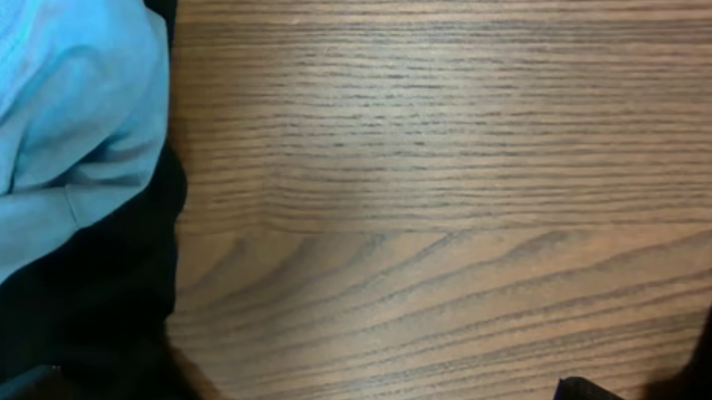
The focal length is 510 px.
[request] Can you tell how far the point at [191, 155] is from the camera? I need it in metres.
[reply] 0.210 m
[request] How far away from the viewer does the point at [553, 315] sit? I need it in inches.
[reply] 9.7 in
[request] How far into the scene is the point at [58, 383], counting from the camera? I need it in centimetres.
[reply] 8.6 cm
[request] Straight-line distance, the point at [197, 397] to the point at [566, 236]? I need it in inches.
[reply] 7.4 in
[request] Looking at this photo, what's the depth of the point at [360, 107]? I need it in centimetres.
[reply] 21.7 cm
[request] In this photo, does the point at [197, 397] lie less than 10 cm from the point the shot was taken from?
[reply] No
